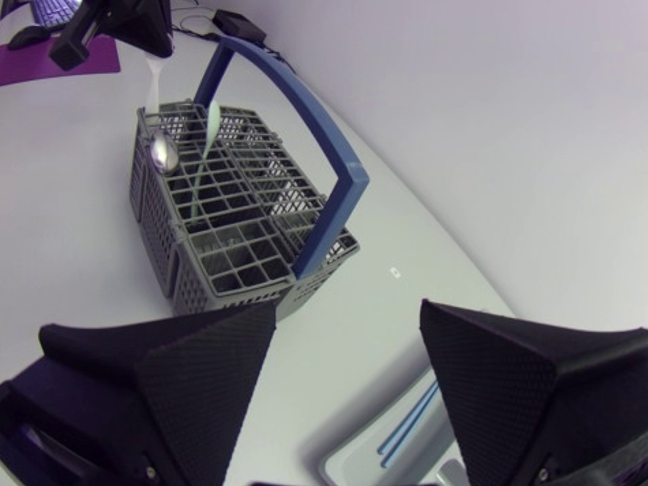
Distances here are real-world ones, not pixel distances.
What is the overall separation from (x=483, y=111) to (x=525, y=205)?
22.1cm

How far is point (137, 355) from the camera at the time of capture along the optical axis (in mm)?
45

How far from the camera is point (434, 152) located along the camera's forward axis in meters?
0.657

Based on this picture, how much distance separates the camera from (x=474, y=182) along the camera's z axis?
2.008 feet

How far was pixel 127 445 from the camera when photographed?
3.6cm

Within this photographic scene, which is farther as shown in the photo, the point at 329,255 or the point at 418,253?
the point at 418,253

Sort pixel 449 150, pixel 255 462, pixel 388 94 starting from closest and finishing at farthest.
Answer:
pixel 255 462, pixel 449 150, pixel 388 94

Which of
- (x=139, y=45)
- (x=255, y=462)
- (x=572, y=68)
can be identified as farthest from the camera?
(x=572, y=68)

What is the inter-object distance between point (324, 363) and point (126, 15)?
1.168ft

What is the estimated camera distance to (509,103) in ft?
1.670

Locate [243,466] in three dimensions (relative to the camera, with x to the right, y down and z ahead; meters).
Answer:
(-0.073, 0.191, 0.209)

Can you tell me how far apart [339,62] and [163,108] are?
2.147 feet

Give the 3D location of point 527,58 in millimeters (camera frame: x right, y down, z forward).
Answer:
(409, -378, 449)

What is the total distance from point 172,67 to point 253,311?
69.6 centimetres

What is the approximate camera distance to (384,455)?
0.268 metres

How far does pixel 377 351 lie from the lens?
36.4 centimetres

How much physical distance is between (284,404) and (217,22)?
117.7 cm

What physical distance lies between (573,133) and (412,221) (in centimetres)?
39.4

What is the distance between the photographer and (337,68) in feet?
2.527

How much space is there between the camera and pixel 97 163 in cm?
31.9

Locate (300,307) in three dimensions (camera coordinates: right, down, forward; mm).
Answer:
(-27, 75, 354)

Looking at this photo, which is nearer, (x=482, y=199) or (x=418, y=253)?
(x=418, y=253)

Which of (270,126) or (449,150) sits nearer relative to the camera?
(270,126)
